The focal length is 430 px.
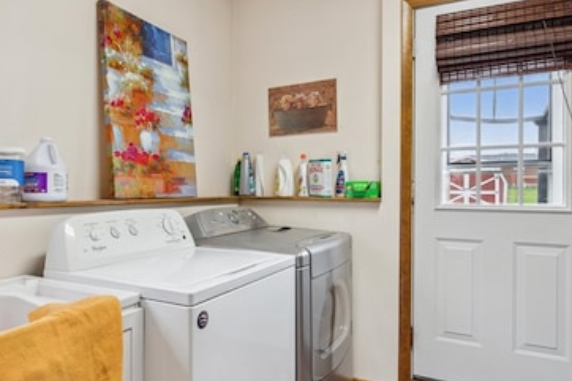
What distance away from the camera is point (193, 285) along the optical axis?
1232 mm

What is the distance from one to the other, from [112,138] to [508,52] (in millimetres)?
1921

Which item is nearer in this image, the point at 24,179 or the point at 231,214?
the point at 24,179

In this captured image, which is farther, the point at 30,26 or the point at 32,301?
the point at 30,26

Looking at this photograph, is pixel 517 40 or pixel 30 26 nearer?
pixel 30 26

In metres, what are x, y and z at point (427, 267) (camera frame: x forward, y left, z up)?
(2.37, -0.75, -0.42)

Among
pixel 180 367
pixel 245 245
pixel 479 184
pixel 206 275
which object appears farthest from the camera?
pixel 479 184

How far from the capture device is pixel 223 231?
89.3 inches

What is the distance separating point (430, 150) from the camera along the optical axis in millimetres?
2350

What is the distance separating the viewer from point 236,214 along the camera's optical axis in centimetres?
248

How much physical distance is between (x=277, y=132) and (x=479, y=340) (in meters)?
1.64

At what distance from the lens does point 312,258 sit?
1865 mm

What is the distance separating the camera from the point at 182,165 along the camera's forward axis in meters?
2.31

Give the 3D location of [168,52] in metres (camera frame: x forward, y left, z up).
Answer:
(2.26, 0.63, 0.73)

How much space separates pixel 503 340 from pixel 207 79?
218 cm

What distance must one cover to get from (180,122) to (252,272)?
3.89ft

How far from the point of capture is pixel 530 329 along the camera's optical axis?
85.3 inches

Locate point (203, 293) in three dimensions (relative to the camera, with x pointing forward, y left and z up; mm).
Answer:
(1192, 237, -288)

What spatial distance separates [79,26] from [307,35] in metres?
1.40

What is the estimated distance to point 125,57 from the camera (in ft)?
6.49

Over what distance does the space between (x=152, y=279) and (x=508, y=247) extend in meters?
1.76

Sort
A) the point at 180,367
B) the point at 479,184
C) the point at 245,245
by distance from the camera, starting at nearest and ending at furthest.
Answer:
the point at 180,367 → the point at 245,245 → the point at 479,184

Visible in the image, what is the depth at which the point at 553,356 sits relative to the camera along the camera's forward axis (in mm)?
2130
